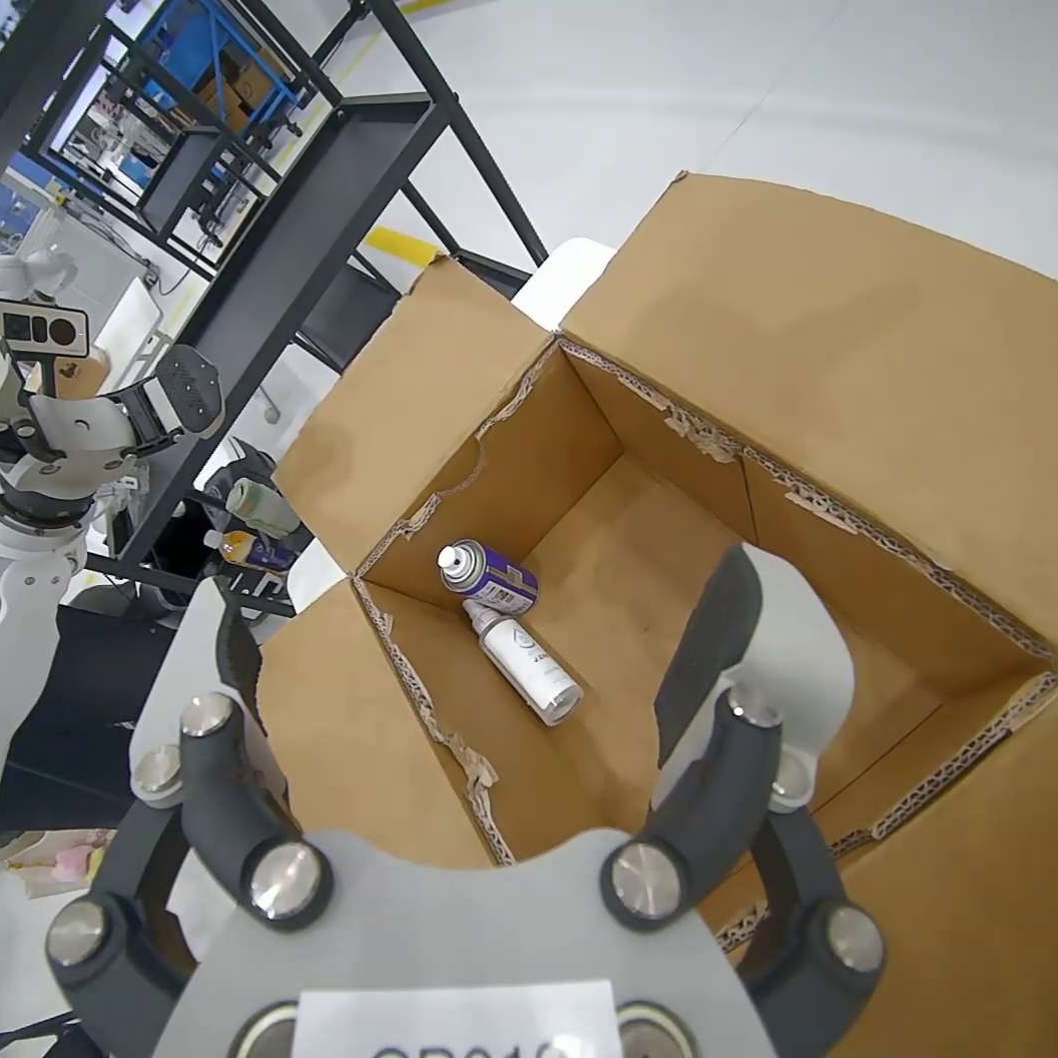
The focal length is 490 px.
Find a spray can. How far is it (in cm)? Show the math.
Location: (475, 571)
Edges: (475, 600), (499, 553)
Size in pixels = √((499 − 475)² + (600 − 553)²) = 53 px
Real size ≈ 4.1 cm
Distance from the camera = focal length × real size ÷ size in pixels = 490 × 4.1 ÷ 53 = 37.9 cm
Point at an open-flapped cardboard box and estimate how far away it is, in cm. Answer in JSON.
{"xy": [827, 384], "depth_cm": 21.8}
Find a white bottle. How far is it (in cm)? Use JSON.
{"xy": [528, 666], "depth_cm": 38.1}
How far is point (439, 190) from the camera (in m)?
1.841
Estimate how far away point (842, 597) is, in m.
0.282
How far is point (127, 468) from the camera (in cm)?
33.4
